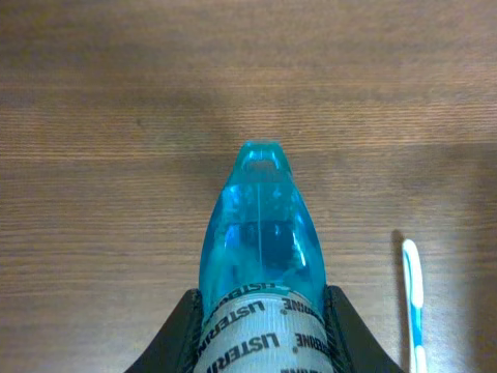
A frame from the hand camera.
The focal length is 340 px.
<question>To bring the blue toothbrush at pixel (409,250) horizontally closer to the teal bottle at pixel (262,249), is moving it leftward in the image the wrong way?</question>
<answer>No.</answer>
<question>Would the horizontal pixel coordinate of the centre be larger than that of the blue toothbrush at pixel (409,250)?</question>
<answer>No.</answer>
